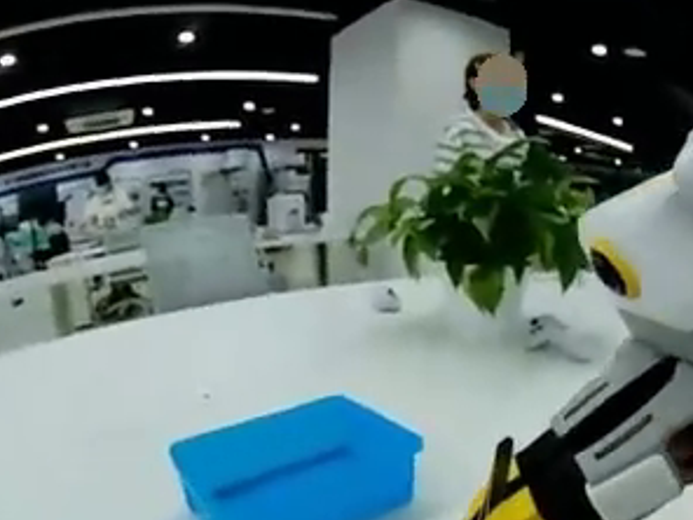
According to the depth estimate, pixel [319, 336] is 32.8in from the camera.
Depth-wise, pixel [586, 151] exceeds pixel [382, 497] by 176.1in.
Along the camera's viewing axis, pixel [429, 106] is 122.4in out.
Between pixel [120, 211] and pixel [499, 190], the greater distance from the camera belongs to pixel [120, 211].
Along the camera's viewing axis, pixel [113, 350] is 32.7in out.
